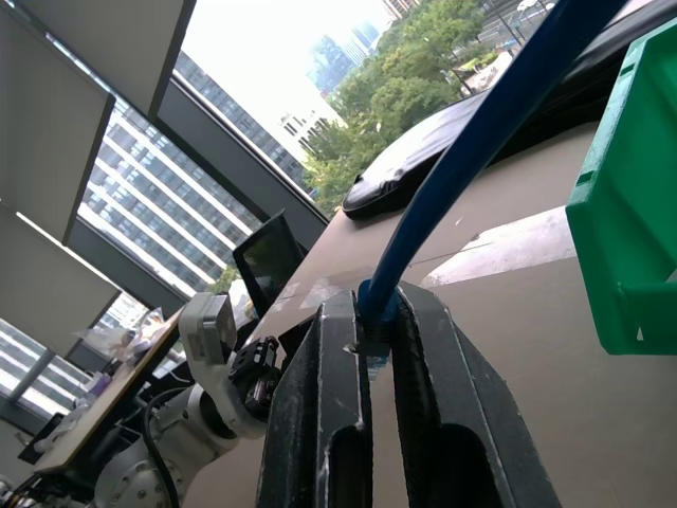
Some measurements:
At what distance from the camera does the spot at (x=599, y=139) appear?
I'd estimate 195 mm.
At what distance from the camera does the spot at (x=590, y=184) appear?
I'd estimate 175 mm.
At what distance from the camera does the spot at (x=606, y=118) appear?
I'd estimate 203 mm.
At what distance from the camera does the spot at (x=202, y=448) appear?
I'd estimate 334 mm.
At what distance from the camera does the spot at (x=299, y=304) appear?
I'd estimate 600 mm.
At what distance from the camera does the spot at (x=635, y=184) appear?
I'd estimate 188 mm.
